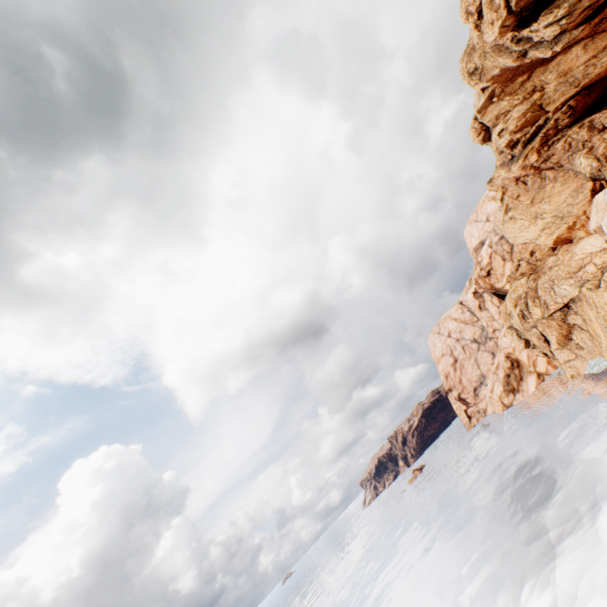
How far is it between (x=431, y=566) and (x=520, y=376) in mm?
45241

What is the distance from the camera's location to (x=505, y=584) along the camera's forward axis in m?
23.2

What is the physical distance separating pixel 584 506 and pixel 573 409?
20.0 m

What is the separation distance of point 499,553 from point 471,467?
106ft

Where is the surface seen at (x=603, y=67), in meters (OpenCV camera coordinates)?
(29.05, -22.81, 29.38)

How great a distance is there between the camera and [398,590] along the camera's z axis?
1564 inches

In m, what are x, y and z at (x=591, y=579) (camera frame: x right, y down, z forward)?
(16.48, 15.83, 17.38)

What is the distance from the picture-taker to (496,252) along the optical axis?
70.2 meters

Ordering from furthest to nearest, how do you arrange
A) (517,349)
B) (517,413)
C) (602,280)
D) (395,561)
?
(517,349)
(517,413)
(395,561)
(602,280)

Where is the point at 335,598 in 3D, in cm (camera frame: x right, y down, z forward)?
(684, 6358, 6531)

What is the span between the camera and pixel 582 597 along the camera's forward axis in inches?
667

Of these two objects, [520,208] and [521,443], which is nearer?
[521,443]

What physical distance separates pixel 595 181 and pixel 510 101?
15.6 metres

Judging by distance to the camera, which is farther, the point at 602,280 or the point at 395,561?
the point at 395,561

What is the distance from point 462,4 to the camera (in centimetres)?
2678

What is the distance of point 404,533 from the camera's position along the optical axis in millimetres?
58938

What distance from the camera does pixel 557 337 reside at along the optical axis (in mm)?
47906

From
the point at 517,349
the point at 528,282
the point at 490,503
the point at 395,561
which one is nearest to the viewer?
the point at 490,503

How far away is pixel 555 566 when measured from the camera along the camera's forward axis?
2038 centimetres

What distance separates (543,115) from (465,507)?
170ft

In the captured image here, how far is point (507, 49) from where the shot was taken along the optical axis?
28.2 metres

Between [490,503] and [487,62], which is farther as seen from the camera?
[490,503]

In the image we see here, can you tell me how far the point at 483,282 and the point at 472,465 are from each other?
137ft
